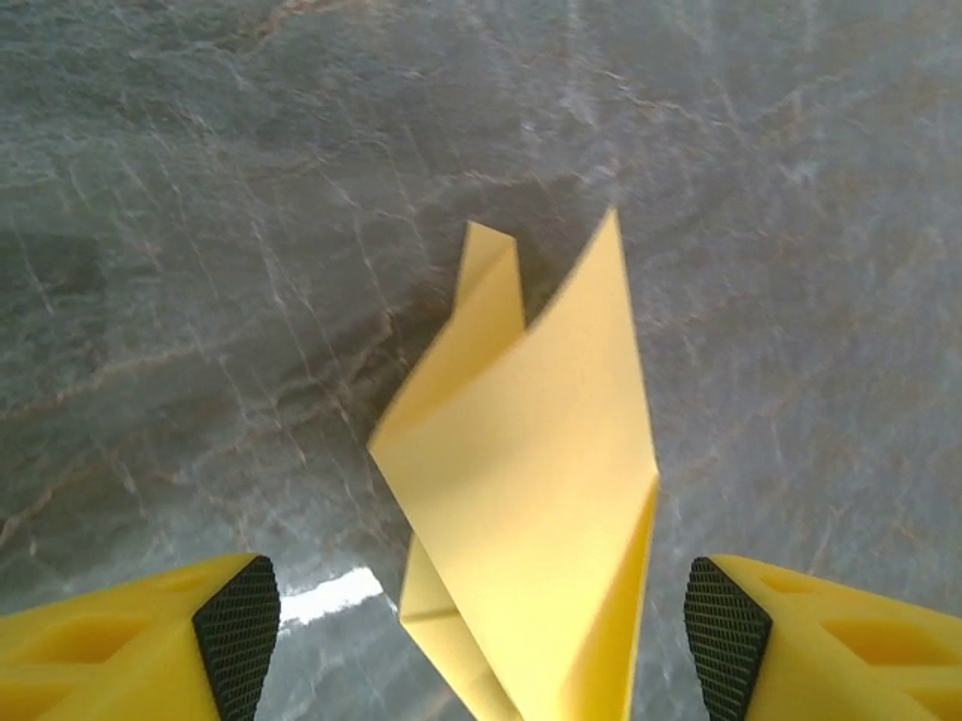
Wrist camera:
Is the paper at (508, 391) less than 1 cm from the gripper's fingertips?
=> Nope
